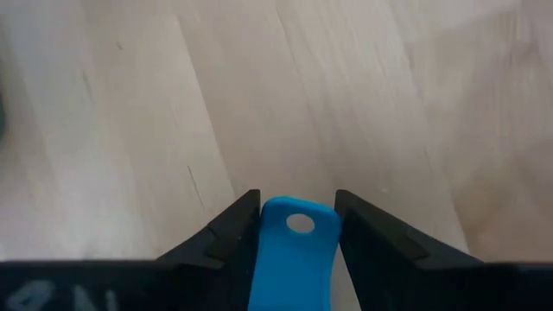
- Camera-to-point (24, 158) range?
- approx. 0.153 meters
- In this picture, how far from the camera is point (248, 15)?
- approx. 0.130 meters
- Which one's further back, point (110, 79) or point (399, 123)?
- point (110, 79)
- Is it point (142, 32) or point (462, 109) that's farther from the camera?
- point (142, 32)
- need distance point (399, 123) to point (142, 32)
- approx. 0.130 meters
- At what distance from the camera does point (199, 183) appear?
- approx. 0.137 meters
